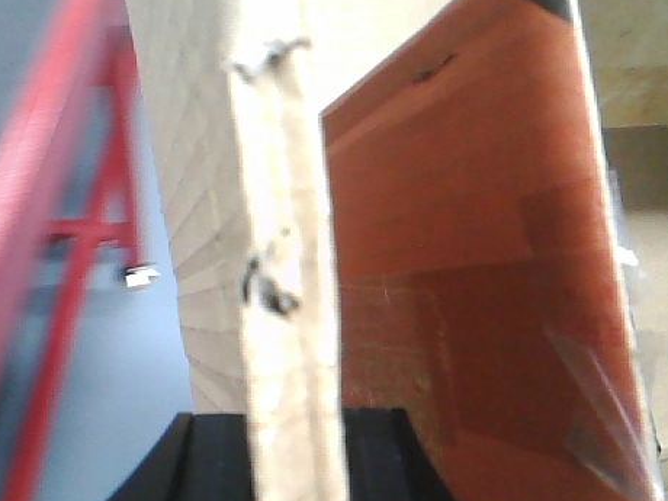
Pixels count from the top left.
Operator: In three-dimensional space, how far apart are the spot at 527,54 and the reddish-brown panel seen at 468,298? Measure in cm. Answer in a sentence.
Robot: As the crow flies, the spot at 527,54 to the reddish-brown panel seen at 468,298 is 6.6 cm.
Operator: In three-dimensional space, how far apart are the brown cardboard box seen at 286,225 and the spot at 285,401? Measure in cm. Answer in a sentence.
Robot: As the crow flies, the brown cardboard box seen at 286,225 to the spot at 285,401 is 2.1 cm.
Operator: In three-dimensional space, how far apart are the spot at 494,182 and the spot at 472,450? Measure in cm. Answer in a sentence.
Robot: As the crow flies, the spot at 494,182 to the spot at 472,450 is 7.9 cm.
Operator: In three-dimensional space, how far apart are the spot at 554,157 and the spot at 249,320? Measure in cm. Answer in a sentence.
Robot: As the crow flies, the spot at 554,157 to the spot at 249,320 is 7.8 cm.
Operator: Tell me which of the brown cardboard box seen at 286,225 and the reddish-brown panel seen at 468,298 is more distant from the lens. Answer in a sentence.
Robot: Comparing the brown cardboard box seen at 286,225 with the reddish-brown panel seen at 468,298, the object at greater depth is the reddish-brown panel.
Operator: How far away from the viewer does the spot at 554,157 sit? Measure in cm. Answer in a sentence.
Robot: Relative to the camera, the spot at 554,157 sits at a depth of 13.9 cm.
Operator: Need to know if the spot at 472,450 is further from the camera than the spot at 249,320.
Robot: Yes
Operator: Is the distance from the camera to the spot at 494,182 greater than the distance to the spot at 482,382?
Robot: No
